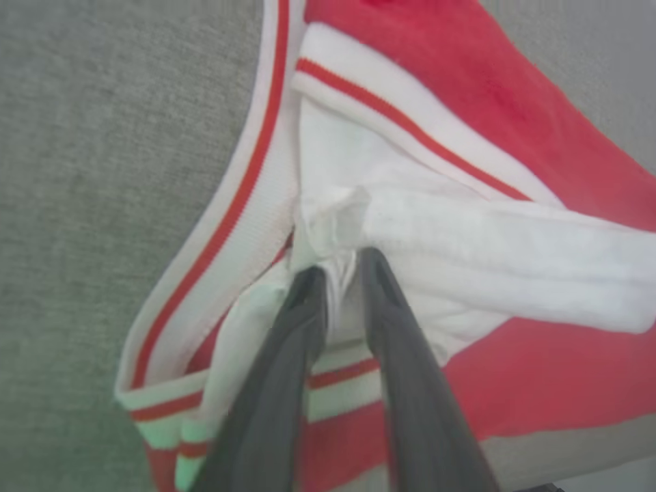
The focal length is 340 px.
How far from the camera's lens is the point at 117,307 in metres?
0.09

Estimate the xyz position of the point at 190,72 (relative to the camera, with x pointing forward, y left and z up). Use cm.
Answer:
(9.5, 3.8, 4.9)

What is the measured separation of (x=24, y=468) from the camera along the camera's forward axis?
0.08m

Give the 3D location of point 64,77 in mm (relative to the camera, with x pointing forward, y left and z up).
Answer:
(84, 65, 41)

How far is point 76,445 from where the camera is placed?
0.09m

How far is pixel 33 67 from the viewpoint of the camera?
0.08 m

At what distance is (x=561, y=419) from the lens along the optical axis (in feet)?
0.55

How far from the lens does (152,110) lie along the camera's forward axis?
0.300ft

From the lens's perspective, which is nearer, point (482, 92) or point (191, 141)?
point (191, 141)

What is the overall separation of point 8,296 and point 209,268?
0.143ft

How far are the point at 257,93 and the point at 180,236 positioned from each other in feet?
0.16

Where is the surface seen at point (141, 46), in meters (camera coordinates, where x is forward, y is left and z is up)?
(0.091, 0.050, 0.053)

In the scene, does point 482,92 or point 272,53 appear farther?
point 482,92

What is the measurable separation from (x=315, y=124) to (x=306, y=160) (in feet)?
0.04

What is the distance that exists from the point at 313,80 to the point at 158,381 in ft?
0.32

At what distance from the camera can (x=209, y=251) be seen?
0.10 meters

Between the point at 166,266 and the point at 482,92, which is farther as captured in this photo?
the point at 482,92

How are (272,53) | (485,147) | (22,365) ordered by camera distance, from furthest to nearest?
(485,147)
(272,53)
(22,365)

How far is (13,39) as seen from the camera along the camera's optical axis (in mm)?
80

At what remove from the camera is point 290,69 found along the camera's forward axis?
0.11 meters

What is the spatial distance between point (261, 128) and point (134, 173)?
0.04m

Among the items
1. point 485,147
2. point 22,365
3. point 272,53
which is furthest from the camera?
point 485,147
